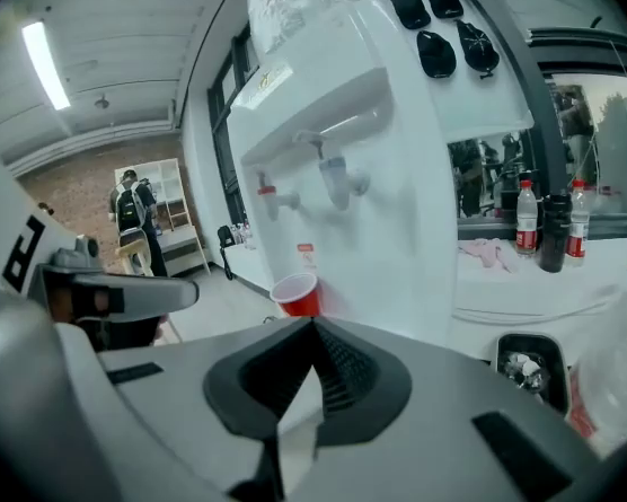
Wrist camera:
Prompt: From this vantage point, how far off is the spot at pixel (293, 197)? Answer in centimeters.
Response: Approximately 24.5 cm

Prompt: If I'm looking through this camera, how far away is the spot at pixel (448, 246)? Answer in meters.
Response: Approximately 0.118 m

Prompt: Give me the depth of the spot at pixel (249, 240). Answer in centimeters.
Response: Approximately 141.7 cm

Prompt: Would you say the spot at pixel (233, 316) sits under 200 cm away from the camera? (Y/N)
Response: Y

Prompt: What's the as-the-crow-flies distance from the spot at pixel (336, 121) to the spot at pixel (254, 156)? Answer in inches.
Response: Approximately 5.6 in

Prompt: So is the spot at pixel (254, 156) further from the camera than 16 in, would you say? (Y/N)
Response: N

